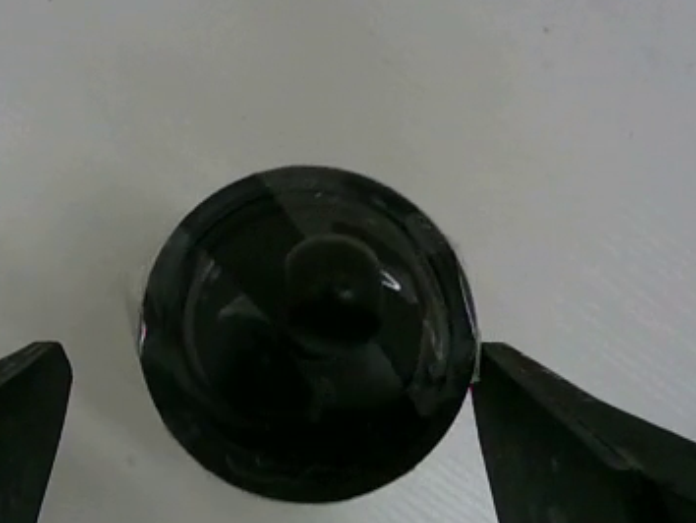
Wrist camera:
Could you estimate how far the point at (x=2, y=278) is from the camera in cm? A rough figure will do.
24
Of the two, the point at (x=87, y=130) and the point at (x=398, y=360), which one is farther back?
point at (x=87, y=130)
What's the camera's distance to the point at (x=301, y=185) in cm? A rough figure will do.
15
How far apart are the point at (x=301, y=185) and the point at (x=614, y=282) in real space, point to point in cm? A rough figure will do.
16
